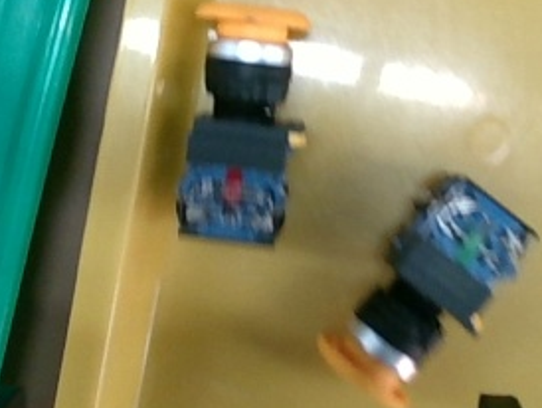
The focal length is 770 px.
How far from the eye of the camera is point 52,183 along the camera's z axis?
0.280 m

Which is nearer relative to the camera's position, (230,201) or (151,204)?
(230,201)

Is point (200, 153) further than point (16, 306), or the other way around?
point (16, 306)

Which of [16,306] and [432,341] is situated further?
[16,306]

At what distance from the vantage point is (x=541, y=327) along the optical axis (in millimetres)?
287

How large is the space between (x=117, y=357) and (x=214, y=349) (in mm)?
36

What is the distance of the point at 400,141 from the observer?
0.278 metres

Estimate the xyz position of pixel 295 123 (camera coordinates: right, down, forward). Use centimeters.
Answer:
(0.9, -2.9, 27.1)

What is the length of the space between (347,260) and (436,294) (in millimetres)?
41

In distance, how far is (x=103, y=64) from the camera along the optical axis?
0.904 feet

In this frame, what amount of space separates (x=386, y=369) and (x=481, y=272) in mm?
45

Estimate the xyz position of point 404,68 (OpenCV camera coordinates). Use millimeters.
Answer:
(49, -49, 274)

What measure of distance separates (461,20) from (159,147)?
0.118 metres

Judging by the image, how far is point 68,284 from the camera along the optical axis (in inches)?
11.20

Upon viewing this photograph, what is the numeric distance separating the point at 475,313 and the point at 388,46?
0.323 ft

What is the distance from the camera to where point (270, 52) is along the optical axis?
0.252 metres

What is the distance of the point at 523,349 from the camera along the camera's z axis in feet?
0.944

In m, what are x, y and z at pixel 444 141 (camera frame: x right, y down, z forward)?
(0.064, -0.023, 0.278)

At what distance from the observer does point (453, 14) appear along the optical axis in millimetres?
271

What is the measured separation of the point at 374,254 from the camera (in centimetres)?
28.4

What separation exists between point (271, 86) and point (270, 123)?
0.013 m
